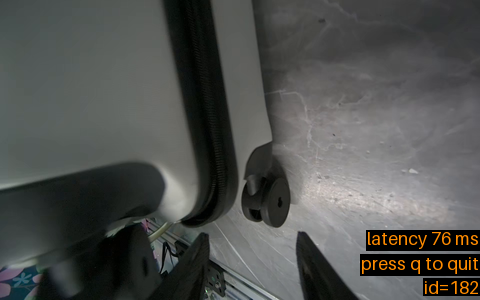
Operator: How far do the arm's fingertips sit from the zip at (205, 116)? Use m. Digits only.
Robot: 0.08
